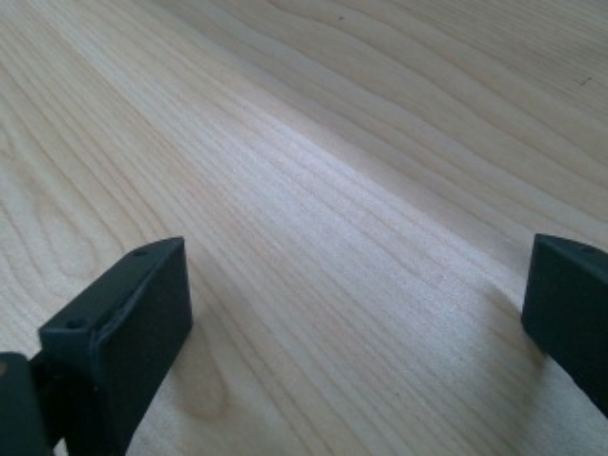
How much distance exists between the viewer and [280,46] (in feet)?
0.641

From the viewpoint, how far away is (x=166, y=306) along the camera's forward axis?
8.5 cm

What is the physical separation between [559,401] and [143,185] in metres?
0.154

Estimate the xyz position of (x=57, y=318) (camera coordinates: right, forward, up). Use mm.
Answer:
(-37, 64, -14)

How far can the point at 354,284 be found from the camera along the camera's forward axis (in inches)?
5.32

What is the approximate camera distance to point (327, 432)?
11.3cm

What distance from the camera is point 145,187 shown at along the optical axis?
155mm

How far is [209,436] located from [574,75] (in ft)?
0.689

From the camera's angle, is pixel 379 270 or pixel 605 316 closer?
pixel 605 316

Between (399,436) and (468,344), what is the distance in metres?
0.034

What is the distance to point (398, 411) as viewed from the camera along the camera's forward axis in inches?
4.53

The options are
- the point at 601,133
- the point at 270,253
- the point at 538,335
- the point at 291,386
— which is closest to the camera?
the point at 538,335

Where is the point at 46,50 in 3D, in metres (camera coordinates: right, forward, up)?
(-0.119, 0.195, 0.083)

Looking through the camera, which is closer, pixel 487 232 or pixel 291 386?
pixel 291 386

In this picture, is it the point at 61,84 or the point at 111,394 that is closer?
the point at 111,394

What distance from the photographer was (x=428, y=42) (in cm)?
19.6

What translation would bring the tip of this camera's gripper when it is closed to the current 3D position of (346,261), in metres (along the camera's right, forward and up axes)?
(0.002, 0.027, -0.005)

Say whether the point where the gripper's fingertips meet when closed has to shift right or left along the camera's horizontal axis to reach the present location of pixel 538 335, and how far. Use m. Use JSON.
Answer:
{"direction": "right", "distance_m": 0.042}

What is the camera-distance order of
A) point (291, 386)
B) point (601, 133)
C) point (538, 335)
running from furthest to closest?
point (601, 133)
point (291, 386)
point (538, 335)

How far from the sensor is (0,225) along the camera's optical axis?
0.485ft

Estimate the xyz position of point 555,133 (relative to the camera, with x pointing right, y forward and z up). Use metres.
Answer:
(0.105, 0.167, 0.039)

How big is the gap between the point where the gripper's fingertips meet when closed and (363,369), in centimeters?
3.7

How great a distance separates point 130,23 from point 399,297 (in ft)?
0.606

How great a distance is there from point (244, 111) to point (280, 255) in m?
0.069

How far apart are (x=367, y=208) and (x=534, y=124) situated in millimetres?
85

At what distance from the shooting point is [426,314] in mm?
129

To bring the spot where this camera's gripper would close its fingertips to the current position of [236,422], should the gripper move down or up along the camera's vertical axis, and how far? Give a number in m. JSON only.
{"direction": "down", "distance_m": 0.047}
